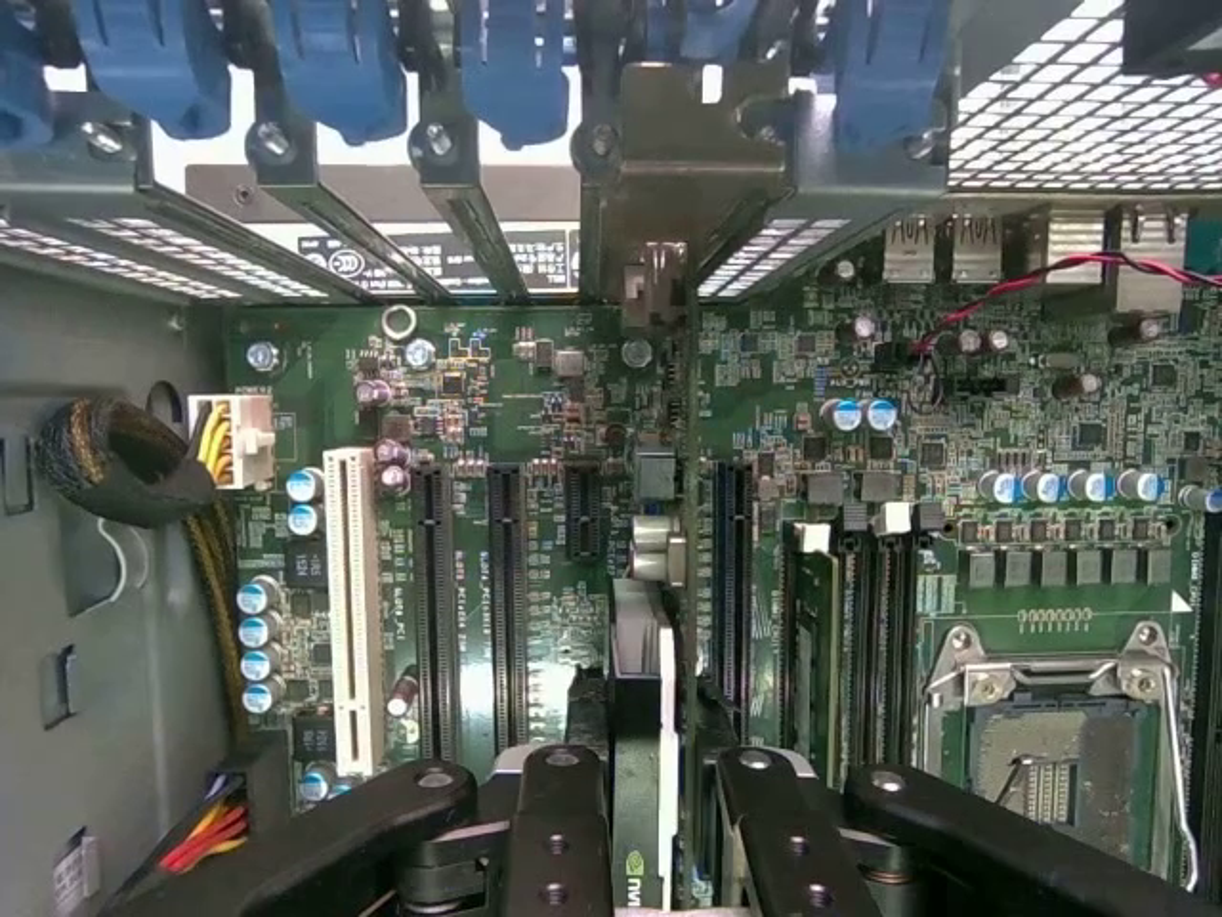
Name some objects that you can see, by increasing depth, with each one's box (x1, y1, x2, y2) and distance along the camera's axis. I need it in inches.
1. blue plastic clip: [73, 0, 231, 139], 3.1 in
2. blue plastic clip: [271, 0, 407, 145], 3.1 in
3. blue plastic clip: [827, 0, 949, 151], 3.2 in
4. blue plastic clip: [460, 0, 569, 149], 3.3 in
5. black sleeved cable: [36, 397, 246, 736], 5.6 in
6. red and black wire: [913, 250, 1222, 353], 5.7 in
7. black sleeved cable: [99, 779, 244, 913], 6.2 in
8. white power connector: [187, 394, 275, 489], 7.4 in
9. green computer motherboard: [229, 281, 1222, 875], 8.3 in

